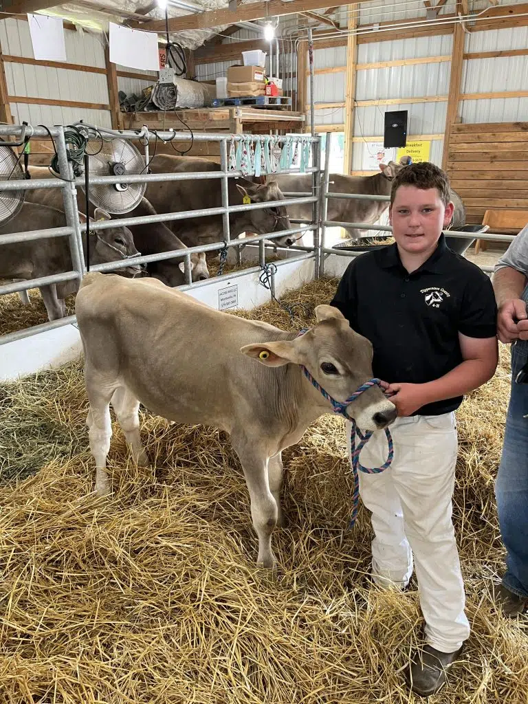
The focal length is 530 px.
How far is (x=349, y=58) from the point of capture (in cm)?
1345

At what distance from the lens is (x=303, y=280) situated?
7.18 m

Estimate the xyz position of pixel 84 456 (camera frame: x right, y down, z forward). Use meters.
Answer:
(-1.12, 0.66, 3.31)

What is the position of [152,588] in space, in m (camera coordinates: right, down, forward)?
(-0.49, 1.04, 2.34)

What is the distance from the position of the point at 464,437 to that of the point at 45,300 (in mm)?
3763

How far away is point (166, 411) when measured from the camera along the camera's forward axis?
2.82 metres

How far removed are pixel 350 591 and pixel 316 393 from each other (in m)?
0.98

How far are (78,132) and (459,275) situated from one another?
10.5 ft

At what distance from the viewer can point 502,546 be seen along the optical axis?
8.87 feet

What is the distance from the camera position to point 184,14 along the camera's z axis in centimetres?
1012

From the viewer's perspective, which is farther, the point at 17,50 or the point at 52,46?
the point at 17,50

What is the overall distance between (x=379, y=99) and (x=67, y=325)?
11949 mm

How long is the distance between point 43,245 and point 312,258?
349 centimetres

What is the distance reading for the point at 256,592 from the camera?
2322 millimetres

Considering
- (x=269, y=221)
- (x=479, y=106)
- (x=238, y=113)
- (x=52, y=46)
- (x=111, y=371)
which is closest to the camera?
(x=111, y=371)

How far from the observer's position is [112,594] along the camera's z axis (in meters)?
2.30

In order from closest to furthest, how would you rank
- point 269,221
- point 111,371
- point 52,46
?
point 111,371
point 52,46
point 269,221

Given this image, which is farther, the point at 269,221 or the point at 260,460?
the point at 269,221

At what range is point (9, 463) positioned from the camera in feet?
10.7

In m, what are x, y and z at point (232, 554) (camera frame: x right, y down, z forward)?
(-0.15, 0.96, 2.52)

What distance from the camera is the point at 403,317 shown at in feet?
6.39

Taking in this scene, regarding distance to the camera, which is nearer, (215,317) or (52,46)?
(215,317)

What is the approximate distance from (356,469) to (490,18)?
1325 cm
